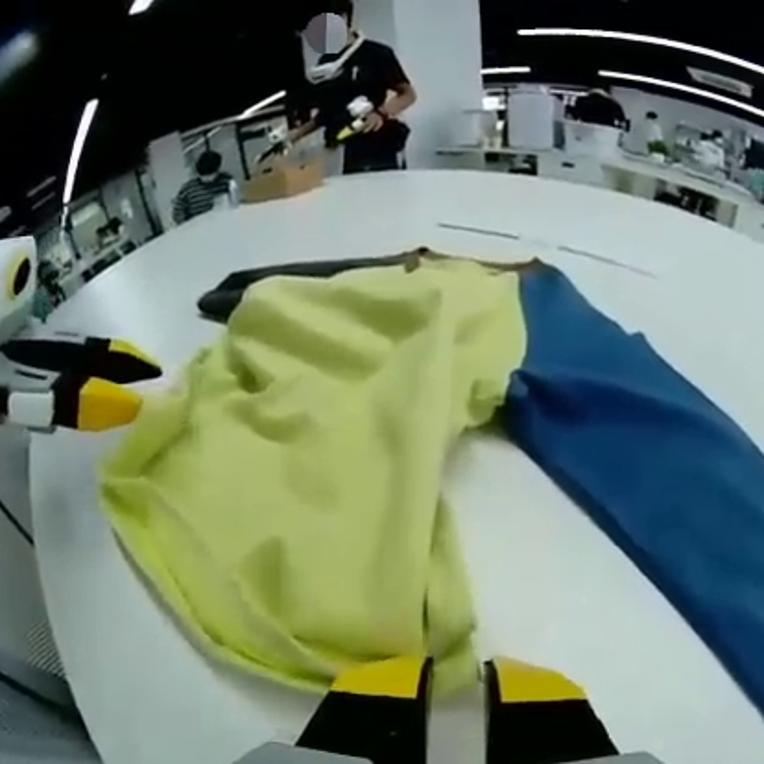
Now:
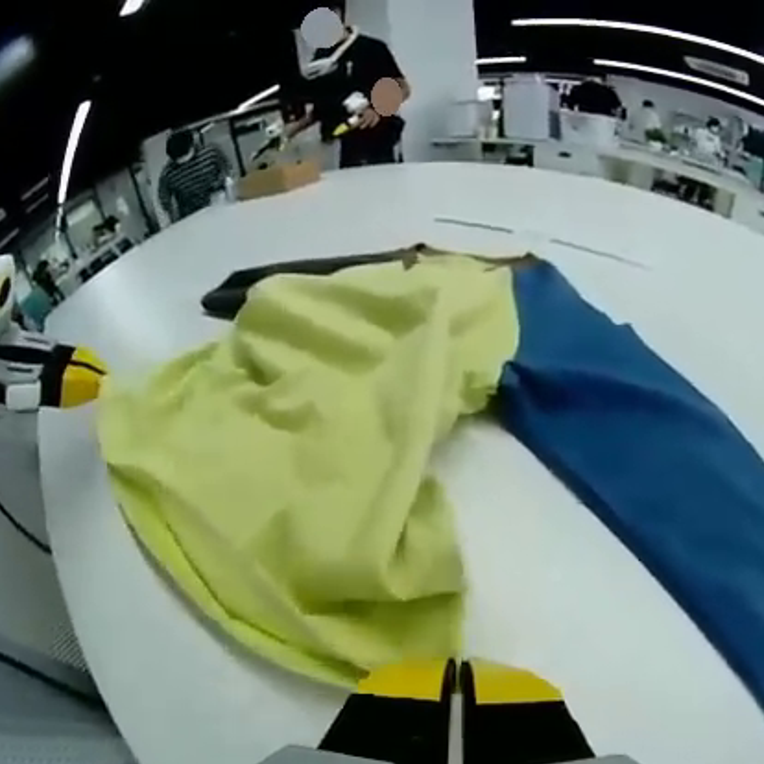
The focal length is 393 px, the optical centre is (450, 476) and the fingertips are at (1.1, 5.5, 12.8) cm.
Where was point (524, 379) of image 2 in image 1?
[532, 389]
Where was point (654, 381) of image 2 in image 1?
[667, 392]
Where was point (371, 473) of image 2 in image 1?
[369, 488]
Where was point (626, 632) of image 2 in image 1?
[640, 662]
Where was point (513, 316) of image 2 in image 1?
[520, 323]
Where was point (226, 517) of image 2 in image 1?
[211, 531]
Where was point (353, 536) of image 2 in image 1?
[349, 557]
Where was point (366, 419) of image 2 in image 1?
[363, 430]
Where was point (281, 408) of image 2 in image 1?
[272, 417]
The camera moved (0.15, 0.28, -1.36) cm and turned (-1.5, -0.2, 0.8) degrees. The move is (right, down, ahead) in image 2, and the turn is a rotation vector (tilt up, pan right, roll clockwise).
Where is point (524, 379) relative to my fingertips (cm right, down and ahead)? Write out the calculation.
Match in image 1: (532, 389)
Lens distortion: small
With the camera's turn undone = (532, 389) rotated by (1.5, 0.2, -0.8) degrees = (533, 377)
Parallax in x = 533 - 524 = 9 px, too small to triangulate
Estimated depth ≈ 20.5 cm
Right of the camera ≈ 4.0 cm
Down from the camera ≈ -5.2 cm
From the fingertips = (right, down, depth) - fingertips = (4.0, -5.2, 20.5) - (1.1, 5.5, 12.8) = (2.9, -10.7, 7.7) cm
Between the fingers? no
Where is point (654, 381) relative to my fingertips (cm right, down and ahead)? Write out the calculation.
Match in image 1: (667, 392)
Lens distortion: too large to triangulate
Estimated depth ≈ 21.5 cm
Right of the camera ≈ 12.6 cm
Down from the camera ≈ -5.9 cm
From the fingertips = (right, down, depth) - fingertips = (12.6, -5.9, 21.5) - (1.1, 5.5, 12.8) = (11.5, -11.4, 8.7) cm
Between the fingers? no
